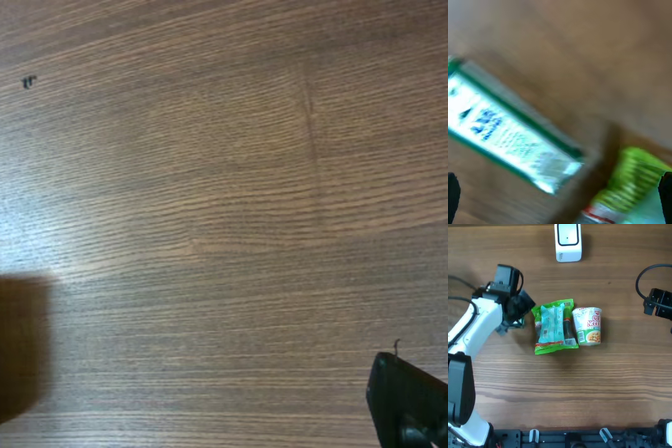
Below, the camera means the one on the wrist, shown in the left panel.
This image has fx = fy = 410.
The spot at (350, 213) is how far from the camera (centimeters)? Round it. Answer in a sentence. Measured from the camera, the spot at (350, 213) is 23 centimetres away.
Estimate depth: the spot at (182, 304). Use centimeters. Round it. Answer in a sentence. The z-distance from the camera to the spot at (182, 304) is 24 centimetres.
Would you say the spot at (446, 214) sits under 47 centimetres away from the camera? Yes
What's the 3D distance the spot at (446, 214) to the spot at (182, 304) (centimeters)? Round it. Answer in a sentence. In the real scene, the spot at (446, 214) and the spot at (182, 304) are separated by 15 centimetres, point to point.
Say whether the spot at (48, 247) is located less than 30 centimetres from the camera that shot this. Yes
